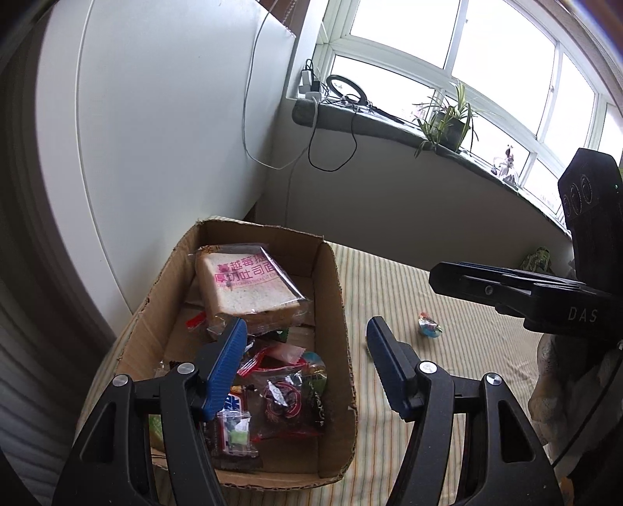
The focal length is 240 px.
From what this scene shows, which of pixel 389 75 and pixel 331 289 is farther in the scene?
pixel 389 75

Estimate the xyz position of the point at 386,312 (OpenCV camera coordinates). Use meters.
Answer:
(0.105, 0.071, 0.302)

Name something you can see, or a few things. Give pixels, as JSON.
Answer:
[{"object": "clear wrapper", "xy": [249, 282]}]

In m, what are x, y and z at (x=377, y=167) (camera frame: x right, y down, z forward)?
(0.210, -0.269, 0.652)

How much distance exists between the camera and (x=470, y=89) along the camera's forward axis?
3.013ft

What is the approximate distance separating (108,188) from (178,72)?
0.143m

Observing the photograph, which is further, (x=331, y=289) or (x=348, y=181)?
(x=348, y=181)

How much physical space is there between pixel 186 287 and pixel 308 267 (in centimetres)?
15.3

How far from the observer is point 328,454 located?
13.9cm

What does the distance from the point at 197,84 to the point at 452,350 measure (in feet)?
1.573

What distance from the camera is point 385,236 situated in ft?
2.542

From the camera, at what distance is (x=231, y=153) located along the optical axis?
1.317 feet

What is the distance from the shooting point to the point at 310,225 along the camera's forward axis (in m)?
0.794

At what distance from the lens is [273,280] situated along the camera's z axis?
0.752 ft

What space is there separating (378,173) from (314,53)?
91.4 centimetres

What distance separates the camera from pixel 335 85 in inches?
41.49

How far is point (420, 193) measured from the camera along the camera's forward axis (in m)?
0.670

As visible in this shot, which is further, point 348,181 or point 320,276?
point 348,181
